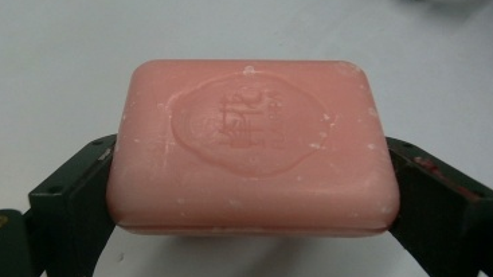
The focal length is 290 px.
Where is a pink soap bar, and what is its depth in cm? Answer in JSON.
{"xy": [251, 156], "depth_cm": 7.3}
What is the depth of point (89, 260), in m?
0.07
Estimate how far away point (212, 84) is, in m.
0.08
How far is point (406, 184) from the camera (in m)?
0.07
